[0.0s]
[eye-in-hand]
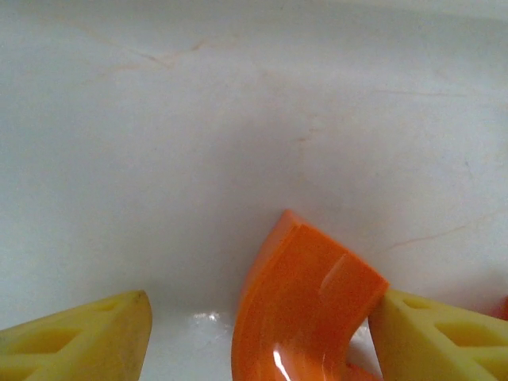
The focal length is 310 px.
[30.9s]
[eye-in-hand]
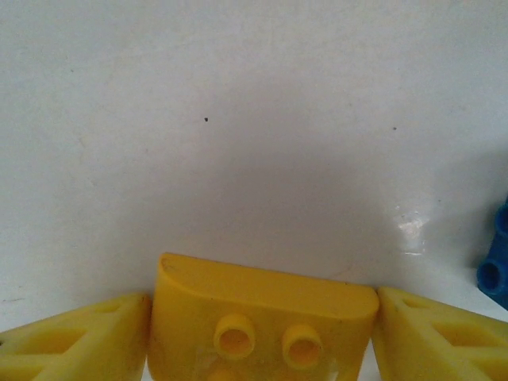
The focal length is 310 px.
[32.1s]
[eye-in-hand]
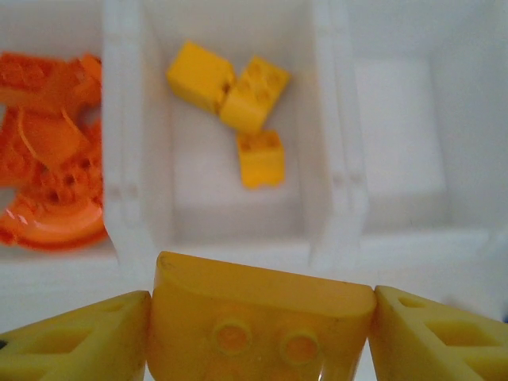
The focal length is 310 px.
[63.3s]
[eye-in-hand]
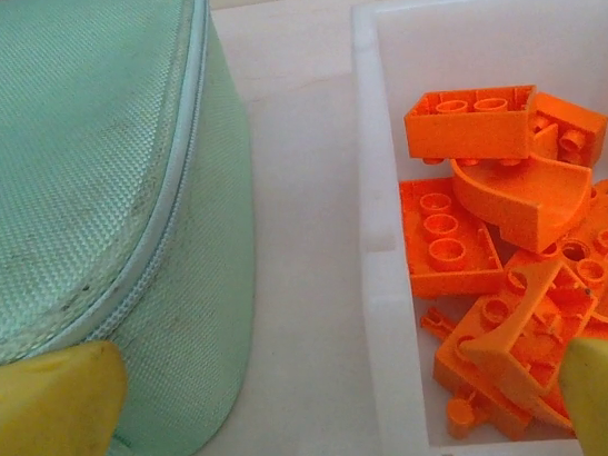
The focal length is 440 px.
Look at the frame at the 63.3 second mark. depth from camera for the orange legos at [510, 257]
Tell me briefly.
Roughly 6.0 inches.
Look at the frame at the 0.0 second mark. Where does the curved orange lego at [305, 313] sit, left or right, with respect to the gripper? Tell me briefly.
Hmm, right.
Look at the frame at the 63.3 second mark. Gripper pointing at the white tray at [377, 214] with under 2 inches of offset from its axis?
Yes
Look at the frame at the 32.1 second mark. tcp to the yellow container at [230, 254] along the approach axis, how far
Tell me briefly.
3.6 inches more.
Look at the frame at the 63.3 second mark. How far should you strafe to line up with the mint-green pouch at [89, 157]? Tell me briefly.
Around 2.6 inches left.
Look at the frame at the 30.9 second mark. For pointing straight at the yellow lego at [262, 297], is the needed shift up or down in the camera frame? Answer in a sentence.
That's a move up.
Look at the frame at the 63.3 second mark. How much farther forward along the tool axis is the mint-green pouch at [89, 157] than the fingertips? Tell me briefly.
Something like 1.6 inches.
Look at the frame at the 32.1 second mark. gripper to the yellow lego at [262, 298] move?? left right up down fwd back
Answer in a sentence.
Travel 0.0 inches right, 0.6 inches up and 0.5 inches back.
